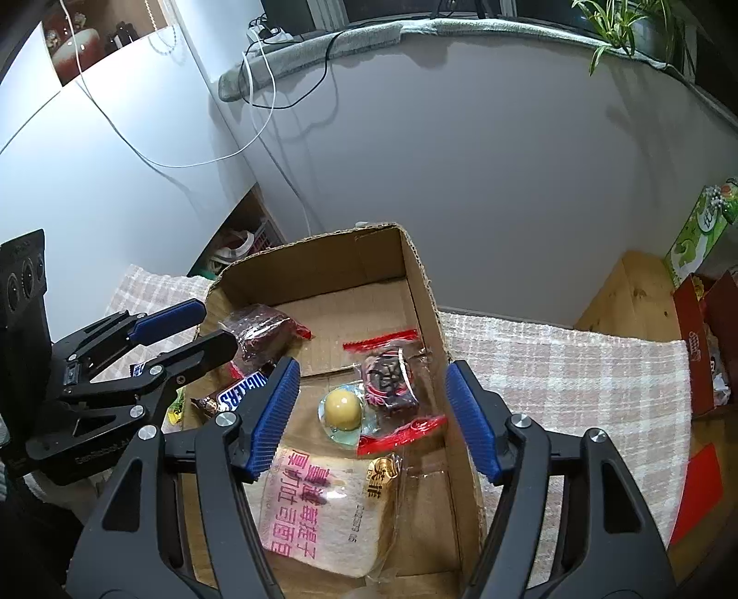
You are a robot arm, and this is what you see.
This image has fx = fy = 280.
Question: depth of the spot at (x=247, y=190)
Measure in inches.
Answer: 26.8in

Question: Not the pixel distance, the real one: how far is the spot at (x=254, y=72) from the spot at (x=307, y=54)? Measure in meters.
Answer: 0.127m

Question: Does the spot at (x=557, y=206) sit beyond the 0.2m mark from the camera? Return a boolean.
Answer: true

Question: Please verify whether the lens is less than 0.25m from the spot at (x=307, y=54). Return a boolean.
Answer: false

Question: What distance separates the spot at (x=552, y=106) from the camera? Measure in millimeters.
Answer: 319mm

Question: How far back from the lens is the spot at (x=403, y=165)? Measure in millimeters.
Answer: 533mm

